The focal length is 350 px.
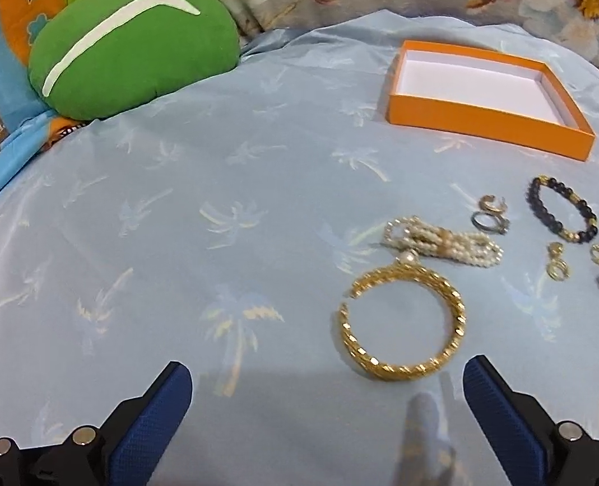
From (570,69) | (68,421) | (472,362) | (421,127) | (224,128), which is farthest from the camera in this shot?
(570,69)

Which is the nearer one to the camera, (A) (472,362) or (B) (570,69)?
(A) (472,362)

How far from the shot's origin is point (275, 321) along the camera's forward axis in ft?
0.523

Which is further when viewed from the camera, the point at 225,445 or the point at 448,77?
the point at 448,77

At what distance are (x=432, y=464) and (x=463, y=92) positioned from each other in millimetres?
385

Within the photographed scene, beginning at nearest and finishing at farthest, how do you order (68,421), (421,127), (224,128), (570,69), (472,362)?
(472,362)
(68,421)
(421,127)
(224,128)
(570,69)

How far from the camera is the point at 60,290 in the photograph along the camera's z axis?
18.8 centimetres

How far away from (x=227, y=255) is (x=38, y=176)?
322mm

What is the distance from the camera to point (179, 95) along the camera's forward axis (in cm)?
41.6

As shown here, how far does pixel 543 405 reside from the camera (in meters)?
0.108

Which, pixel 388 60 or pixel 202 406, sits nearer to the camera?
pixel 202 406

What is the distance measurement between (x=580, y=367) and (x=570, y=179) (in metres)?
0.184

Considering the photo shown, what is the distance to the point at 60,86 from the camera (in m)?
0.370

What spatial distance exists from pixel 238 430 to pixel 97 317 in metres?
0.108

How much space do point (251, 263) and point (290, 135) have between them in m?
0.152

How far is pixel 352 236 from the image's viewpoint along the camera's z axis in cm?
19.6

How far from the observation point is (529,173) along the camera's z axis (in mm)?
231

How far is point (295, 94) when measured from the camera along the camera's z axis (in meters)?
0.366

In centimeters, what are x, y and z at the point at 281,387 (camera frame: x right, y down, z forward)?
(-0.8, 6.0, 13.5)

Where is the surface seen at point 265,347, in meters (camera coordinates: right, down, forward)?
(-0.015, 0.047, 0.149)

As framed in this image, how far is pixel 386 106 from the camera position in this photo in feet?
1.078

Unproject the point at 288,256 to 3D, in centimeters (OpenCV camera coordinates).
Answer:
(-0.6, 0.7, 18.9)

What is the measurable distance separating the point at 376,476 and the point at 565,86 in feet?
1.723
